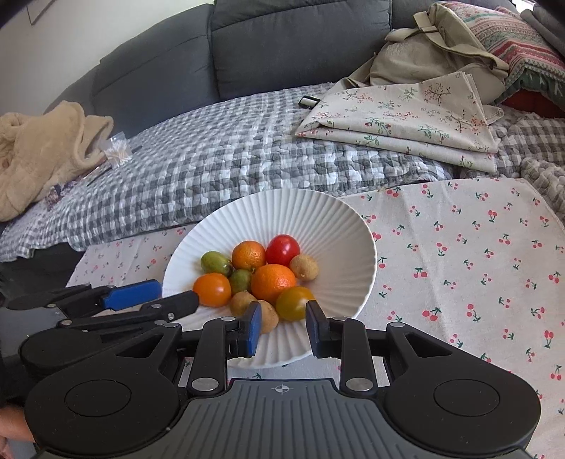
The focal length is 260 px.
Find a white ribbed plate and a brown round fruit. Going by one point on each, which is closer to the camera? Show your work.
White ribbed plate: at (328, 230), depth ~ 27.5 cm
Brown round fruit: at (303, 265), depth ~ 24.4 cm
Compare the depths: 24.4 < 27.5
Closer: brown round fruit
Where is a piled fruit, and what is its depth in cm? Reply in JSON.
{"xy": [260, 274], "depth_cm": 23.4}
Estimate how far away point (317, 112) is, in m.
0.398
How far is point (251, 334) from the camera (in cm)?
9.6
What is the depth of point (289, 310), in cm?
21.0
